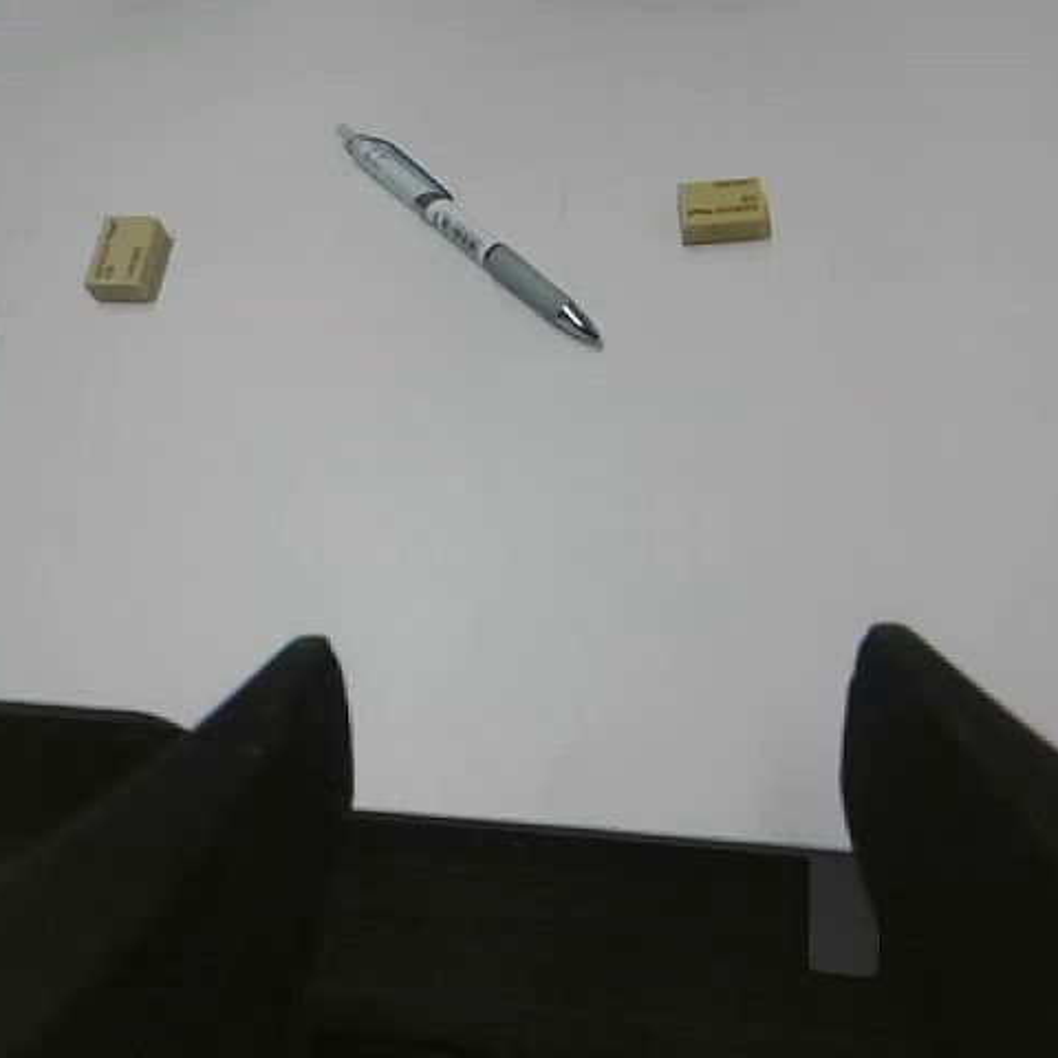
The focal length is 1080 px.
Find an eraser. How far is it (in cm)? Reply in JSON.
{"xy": [133, 247], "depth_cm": 40.9}
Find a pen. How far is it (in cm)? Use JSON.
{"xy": [382, 159], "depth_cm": 42.7}
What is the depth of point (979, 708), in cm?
9.9
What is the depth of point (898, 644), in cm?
11.2
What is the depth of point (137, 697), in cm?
34.2
